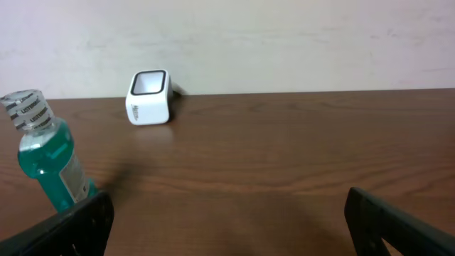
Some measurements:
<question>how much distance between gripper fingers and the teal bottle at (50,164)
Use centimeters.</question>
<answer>25 centimeters.</answer>
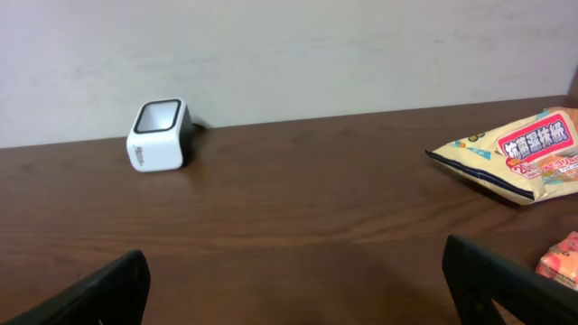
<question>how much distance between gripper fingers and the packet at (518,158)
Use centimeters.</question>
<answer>39 centimeters.</answer>
